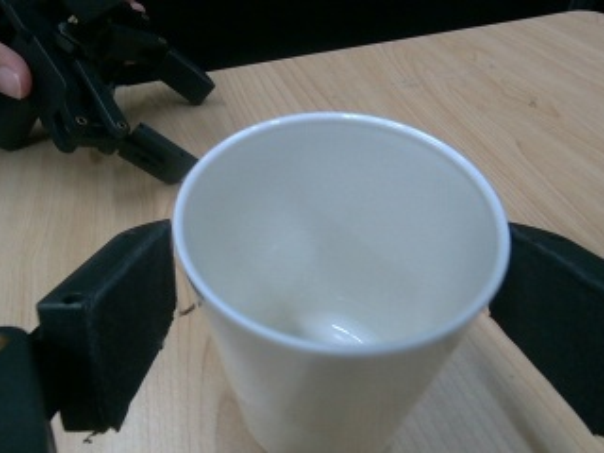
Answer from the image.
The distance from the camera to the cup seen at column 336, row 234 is 13.8 centimetres.
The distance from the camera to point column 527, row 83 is 34.0 centimetres.
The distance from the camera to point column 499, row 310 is 9.2 centimetres.
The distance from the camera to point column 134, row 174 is 25.9 centimetres.
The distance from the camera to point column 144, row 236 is 8.1 centimetres.
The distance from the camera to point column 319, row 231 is 13.7 centimetres.
